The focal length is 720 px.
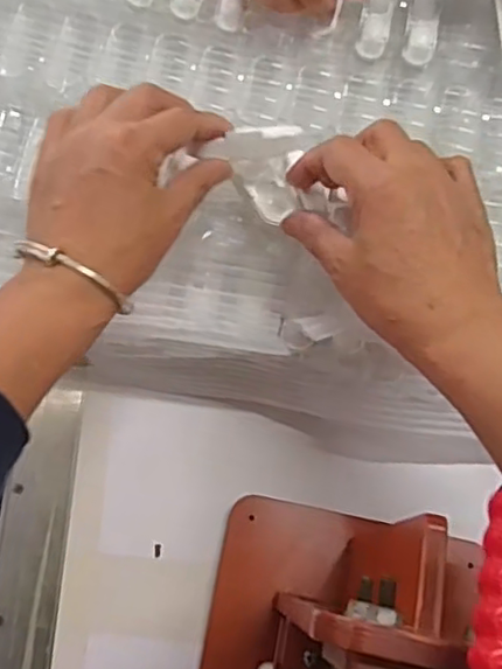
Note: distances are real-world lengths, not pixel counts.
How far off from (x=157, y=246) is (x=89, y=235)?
3.5 centimetres

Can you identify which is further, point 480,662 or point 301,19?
point 301,19

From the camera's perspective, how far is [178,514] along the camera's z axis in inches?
17.94

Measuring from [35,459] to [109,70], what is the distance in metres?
0.260

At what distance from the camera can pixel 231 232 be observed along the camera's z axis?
442 millimetres

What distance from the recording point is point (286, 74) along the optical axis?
48.2 cm

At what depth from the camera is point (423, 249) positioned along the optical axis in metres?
0.333

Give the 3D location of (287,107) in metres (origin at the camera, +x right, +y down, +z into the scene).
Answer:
(0.024, -0.154, 0.487)

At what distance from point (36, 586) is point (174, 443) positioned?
4.73 inches

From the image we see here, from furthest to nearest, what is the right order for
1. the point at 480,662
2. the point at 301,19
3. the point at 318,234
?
the point at 301,19
the point at 318,234
the point at 480,662

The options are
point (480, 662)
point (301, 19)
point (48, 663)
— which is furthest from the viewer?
point (301, 19)

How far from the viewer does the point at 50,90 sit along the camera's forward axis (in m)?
0.453

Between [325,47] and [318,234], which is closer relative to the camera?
[318,234]

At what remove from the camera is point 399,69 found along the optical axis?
1.573 feet

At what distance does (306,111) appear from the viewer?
0.486 metres

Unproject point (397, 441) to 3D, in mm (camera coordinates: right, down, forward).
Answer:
(89, 66, 451)

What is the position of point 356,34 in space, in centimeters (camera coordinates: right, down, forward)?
(7.0, -20.0, 47.9)

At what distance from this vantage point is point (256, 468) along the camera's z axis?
1.517ft

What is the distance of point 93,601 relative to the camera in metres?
0.441

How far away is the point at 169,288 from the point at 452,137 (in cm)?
20.7

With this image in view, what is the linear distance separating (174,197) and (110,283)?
0.056 metres

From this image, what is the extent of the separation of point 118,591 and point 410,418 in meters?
0.206

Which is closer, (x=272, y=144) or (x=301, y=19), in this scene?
(x=272, y=144)
